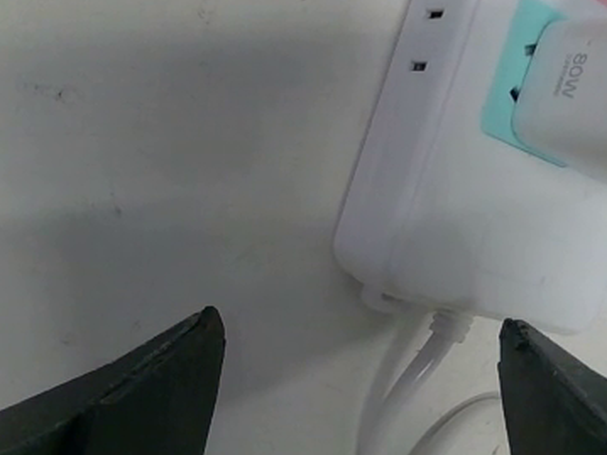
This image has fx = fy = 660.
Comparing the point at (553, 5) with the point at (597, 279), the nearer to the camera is the point at (553, 5).
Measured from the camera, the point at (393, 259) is 6.1 inches away.
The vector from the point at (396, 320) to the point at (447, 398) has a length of 1.4 inches.
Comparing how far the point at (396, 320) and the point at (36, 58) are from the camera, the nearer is the point at (36, 58).
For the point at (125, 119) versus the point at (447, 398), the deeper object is the point at (447, 398).
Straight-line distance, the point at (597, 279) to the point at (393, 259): 2.7 inches.
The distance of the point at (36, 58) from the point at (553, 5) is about 4.6 inches.
